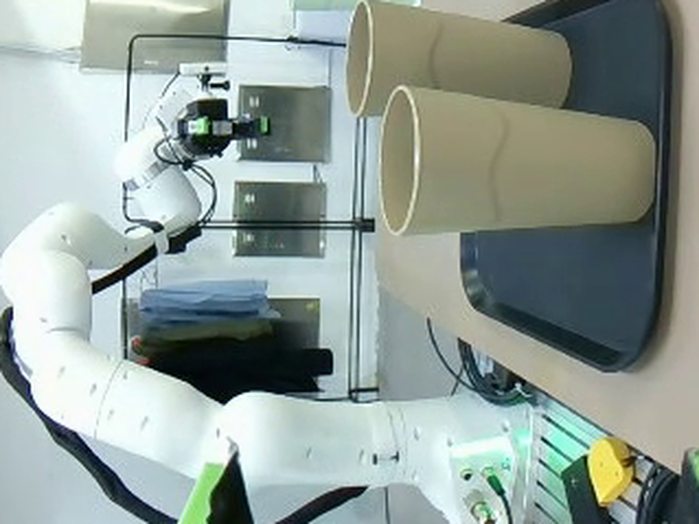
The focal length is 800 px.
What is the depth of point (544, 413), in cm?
95.3
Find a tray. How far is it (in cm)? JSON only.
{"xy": [577, 288], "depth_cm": 57.8}
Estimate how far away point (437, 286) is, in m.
0.893
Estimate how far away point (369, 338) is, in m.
4.500
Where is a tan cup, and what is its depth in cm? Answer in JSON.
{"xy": [402, 44], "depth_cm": 55.2}
